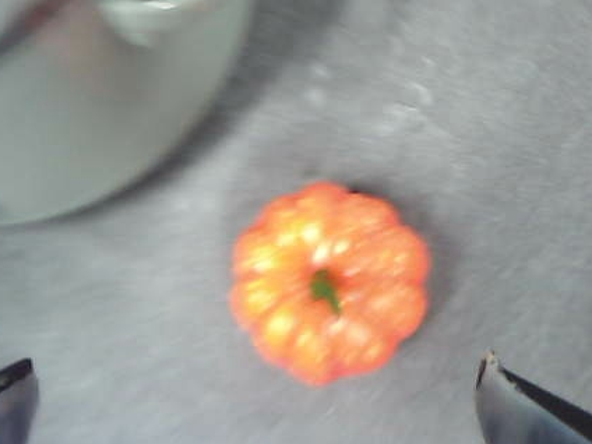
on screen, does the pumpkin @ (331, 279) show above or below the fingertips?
above

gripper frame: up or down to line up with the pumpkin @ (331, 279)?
down

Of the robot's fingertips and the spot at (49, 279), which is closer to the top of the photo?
the spot at (49, 279)

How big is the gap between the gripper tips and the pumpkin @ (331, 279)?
4.8 inches

